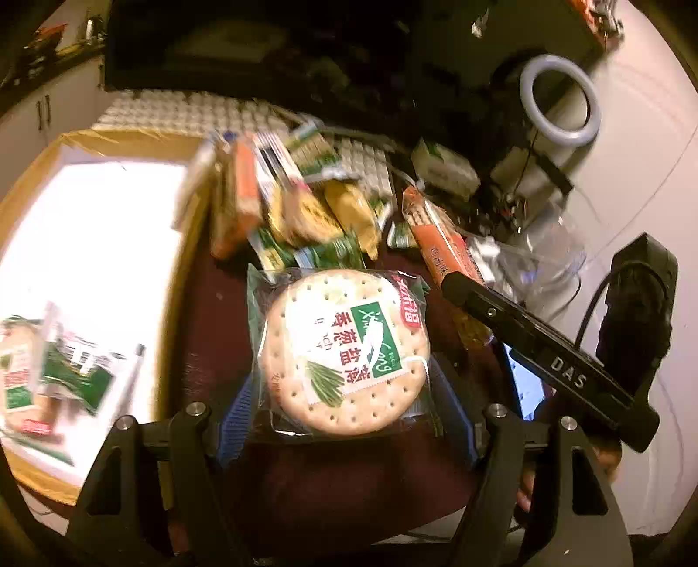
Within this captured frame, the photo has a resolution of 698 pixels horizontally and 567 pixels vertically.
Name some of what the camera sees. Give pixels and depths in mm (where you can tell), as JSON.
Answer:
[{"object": "white bumpy mat", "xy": [175, 114], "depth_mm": 231}, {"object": "ring light", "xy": [561, 100]}, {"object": "round green scallion cracker packet", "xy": [345, 349], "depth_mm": 104}, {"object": "cardboard box", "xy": [183, 244], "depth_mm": 150}, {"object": "dark monitor", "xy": [262, 44]}]

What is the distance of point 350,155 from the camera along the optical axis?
1.064 ft

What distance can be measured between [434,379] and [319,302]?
0.06 m

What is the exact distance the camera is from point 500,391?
0.24m

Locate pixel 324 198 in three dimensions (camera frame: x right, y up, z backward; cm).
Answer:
(-2.0, 8.7, -24.6)

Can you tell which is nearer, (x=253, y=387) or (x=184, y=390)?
(x=253, y=387)

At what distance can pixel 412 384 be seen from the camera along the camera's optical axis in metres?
0.10

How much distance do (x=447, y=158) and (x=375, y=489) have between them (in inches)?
16.41

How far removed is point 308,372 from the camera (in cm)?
9.7

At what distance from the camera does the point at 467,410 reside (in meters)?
0.07

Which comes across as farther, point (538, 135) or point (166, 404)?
point (538, 135)

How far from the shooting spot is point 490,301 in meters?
0.13

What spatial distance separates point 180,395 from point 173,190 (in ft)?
0.62

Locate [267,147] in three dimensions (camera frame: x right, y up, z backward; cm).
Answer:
(-8.2, 14.8, -24.3)

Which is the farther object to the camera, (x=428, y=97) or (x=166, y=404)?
(x=428, y=97)

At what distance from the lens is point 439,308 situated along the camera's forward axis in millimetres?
269

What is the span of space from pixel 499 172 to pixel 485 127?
0.08 metres

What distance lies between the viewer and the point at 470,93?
288 mm
